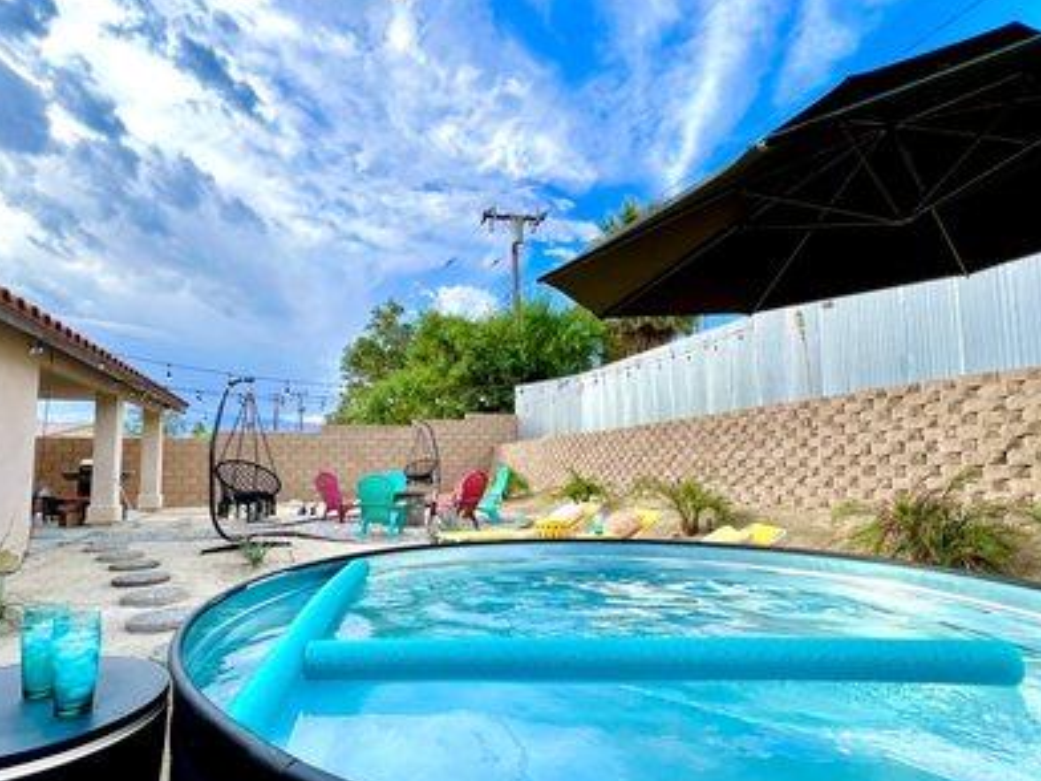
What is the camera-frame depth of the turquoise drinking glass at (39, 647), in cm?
141.6
